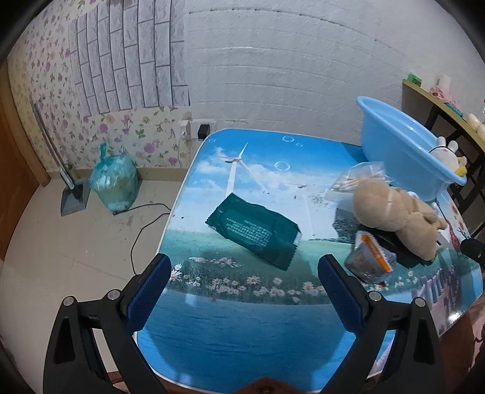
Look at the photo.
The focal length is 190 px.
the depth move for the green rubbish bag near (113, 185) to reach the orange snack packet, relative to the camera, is closer
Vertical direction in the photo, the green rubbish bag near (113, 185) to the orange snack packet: down.
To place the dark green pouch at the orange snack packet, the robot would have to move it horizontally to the right in the image.
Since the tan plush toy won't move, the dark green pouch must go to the right in the image to meet it.
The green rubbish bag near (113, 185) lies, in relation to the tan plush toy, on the left side of it in the image.
